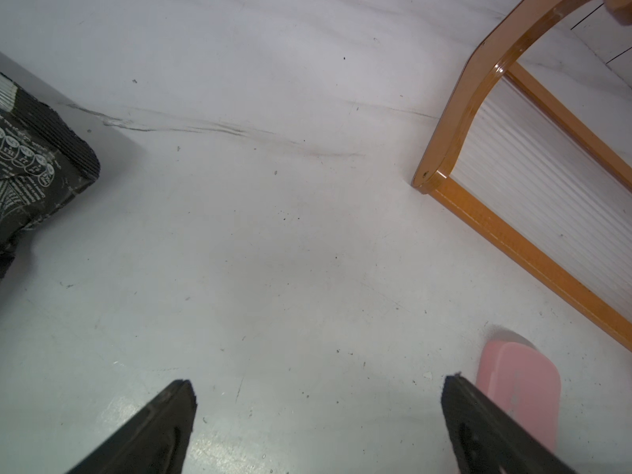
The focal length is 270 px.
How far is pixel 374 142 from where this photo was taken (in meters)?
0.24

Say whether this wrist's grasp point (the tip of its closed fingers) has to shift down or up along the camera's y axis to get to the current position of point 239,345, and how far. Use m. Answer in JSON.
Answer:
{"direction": "down", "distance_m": 0.020}

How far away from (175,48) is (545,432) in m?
0.45

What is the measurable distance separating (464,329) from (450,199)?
109 mm

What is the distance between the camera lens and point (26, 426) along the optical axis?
144 millimetres

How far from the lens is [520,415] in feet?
0.80

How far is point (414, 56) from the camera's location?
0.27m

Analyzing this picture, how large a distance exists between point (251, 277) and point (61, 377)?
12.1cm

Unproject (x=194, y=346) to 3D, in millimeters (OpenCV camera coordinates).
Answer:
(-80, 68, 174)

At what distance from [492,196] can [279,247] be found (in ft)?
0.71

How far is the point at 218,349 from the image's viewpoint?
17.8 cm

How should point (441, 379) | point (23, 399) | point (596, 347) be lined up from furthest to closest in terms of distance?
point (596, 347) → point (441, 379) → point (23, 399)

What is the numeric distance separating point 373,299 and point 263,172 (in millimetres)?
129

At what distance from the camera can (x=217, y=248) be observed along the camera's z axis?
0.19 metres

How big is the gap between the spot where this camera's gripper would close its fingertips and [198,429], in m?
0.12

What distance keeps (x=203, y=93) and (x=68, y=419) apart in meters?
0.22

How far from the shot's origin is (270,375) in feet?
0.61

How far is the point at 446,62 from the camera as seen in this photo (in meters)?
0.29

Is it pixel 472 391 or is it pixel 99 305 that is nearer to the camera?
pixel 472 391

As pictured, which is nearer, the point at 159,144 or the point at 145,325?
the point at 145,325

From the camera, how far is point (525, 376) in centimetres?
25.2

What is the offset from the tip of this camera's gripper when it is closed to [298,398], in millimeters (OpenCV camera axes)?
(-10, 57, 93)

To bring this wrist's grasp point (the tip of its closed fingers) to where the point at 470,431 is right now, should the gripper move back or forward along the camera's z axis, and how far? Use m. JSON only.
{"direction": "back", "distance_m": 0.019}

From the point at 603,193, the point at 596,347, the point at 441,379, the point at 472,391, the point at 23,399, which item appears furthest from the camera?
the point at 603,193

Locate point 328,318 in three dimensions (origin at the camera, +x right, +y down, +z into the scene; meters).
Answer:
(0.010, 0.059, 0.204)

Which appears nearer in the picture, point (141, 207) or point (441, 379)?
point (141, 207)

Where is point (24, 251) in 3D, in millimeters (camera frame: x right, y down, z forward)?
(-175, 8, 155)
